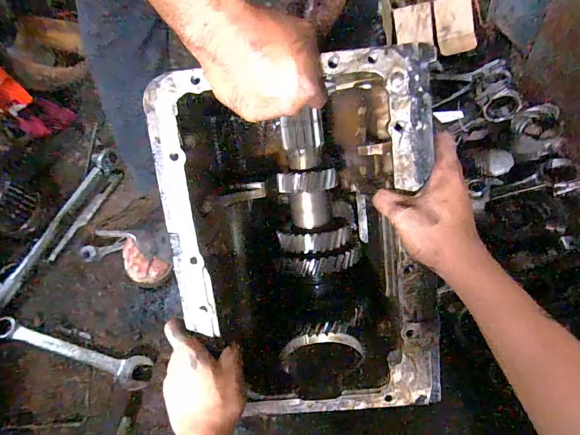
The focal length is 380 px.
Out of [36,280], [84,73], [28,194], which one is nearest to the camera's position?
[36,280]

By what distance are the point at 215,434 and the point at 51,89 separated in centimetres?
110.6

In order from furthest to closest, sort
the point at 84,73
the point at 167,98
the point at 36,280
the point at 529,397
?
the point at 84,73 → the point at 36,280 → the point at 167,98 → the point at 529,397

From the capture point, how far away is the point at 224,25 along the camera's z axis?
0.961 ft

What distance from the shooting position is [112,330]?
0.707m

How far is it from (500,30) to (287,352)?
1.042m

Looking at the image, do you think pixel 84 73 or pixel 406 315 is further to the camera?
pixel 84 73

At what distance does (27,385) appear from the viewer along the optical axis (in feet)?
2.168

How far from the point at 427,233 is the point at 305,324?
28.4 centimetres

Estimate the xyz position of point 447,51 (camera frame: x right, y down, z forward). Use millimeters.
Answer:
(427, -449, 1013)

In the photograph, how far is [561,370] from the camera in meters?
0.271

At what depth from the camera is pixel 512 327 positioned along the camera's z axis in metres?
0.295

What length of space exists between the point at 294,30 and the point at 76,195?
2.437 ft

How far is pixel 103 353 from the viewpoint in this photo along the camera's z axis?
685mm

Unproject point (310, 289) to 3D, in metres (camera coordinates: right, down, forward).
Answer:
(0.033, 0.108, 0.573)

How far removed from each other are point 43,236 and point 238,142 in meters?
0.509

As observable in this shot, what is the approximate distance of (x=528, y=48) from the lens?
0.891 metres

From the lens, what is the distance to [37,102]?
1.076m

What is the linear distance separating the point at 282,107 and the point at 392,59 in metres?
0.107

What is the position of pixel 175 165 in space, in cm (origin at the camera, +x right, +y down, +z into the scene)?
(-10.9, -5.0, 37.2)

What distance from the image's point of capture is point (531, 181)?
73.8 centimetres

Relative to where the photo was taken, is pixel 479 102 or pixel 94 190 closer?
pixel 479 102

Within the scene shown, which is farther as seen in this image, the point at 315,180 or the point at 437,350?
the point at 315,180
